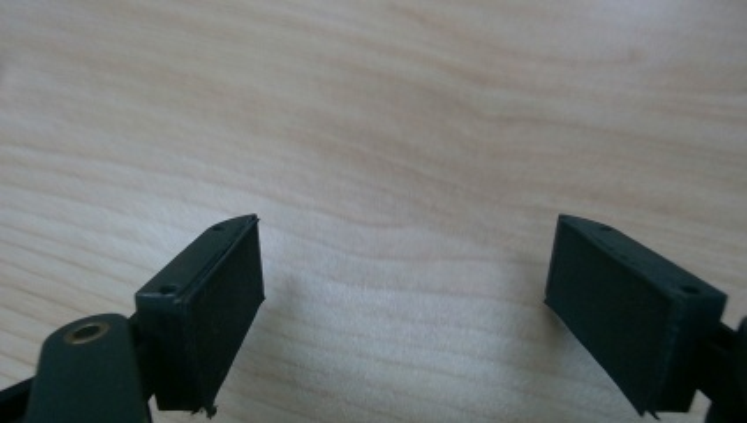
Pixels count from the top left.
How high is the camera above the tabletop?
About 11.1 cm.
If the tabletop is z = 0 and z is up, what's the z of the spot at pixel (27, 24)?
About 0.0 cm.
